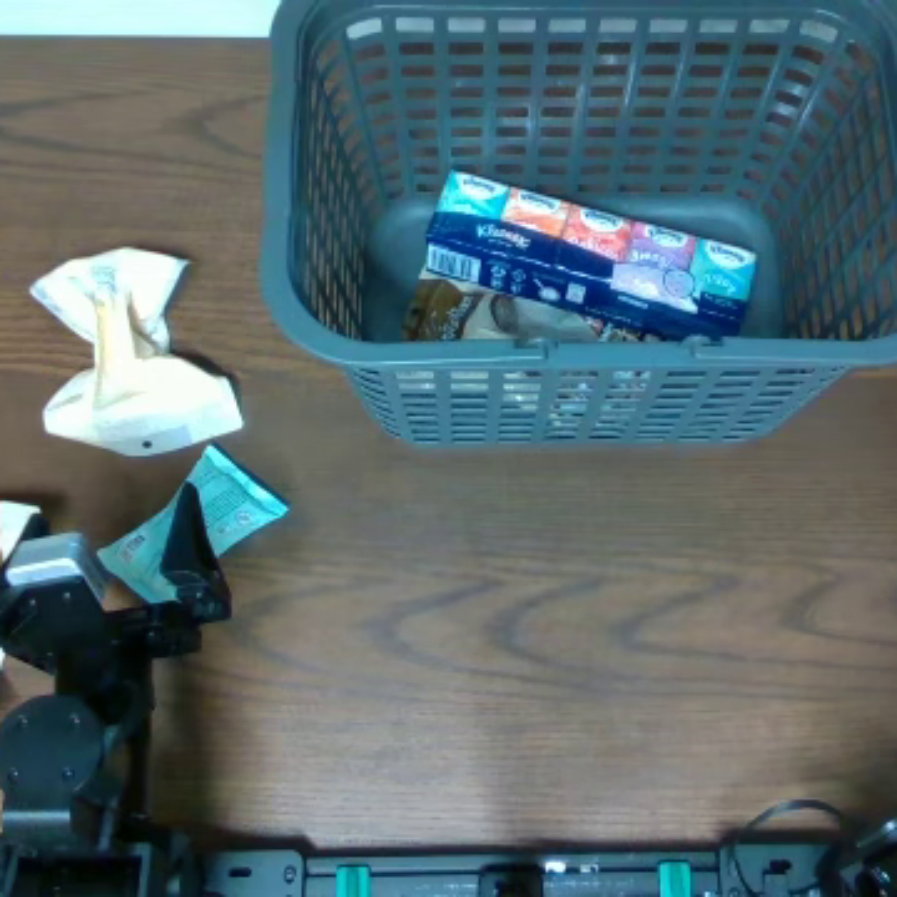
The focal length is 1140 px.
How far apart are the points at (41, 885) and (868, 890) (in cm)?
51.3
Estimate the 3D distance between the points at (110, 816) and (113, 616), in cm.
11.6
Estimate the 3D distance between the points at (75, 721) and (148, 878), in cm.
11.2
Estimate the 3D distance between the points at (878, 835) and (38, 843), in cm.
50.2
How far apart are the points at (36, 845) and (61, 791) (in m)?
0.064
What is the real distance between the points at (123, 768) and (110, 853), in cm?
5.5
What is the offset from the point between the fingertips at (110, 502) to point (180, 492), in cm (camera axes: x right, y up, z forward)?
4.9, 0.7, -1.4
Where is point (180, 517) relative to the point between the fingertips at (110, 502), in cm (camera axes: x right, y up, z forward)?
5.4, -0.8, -3.1
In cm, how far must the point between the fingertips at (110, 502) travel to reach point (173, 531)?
6.7
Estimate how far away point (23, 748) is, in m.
0.580
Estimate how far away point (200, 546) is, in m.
0.739
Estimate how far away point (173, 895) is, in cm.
69.0
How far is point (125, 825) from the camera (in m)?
0.665
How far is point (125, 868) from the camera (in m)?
0.634
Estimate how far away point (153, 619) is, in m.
0.674
